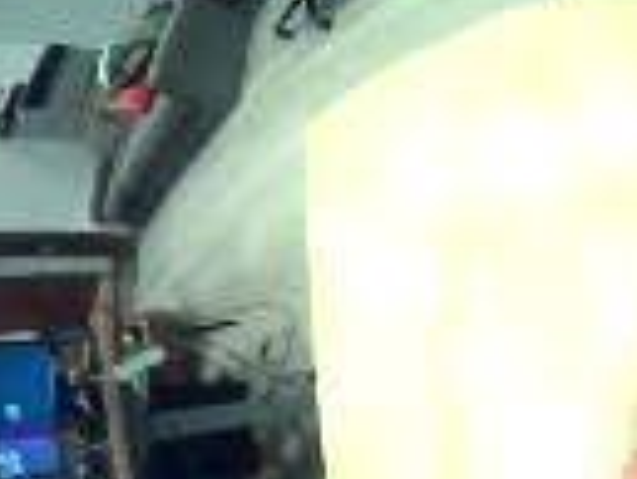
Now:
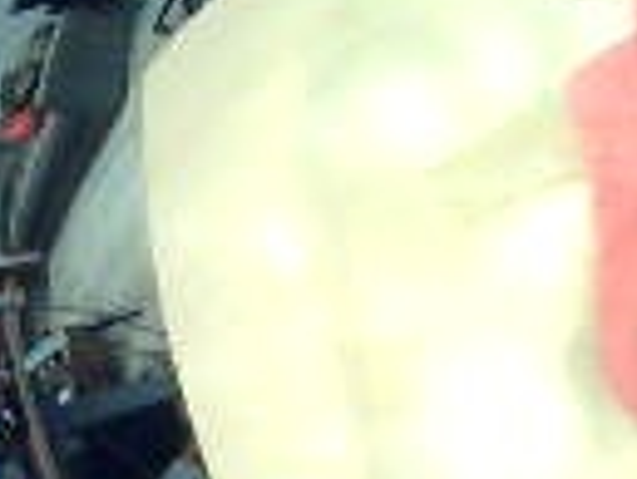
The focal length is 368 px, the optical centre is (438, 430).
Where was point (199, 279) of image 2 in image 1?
[384, 437]
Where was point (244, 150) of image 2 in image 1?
[470, 327]
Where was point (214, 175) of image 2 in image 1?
[422, 333]
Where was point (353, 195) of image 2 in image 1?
[608, 456]
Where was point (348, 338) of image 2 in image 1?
out of view
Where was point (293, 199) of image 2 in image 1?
[533, 425]
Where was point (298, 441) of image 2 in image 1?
out of view
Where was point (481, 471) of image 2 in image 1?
out of view
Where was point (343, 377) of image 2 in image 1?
out of view
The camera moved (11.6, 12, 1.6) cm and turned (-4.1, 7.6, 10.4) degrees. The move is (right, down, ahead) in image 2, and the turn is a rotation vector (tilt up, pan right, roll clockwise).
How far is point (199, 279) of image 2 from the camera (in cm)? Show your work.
In image 1: (384, 437)
Lens distortion: too large to triangulate
Depth by eye ≈ 25.5 cm
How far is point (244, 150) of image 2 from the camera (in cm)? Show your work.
In image 1: (470, 327)
Lens distortion: too large to triangulate
Depth by eye ≈ 20.4 cm
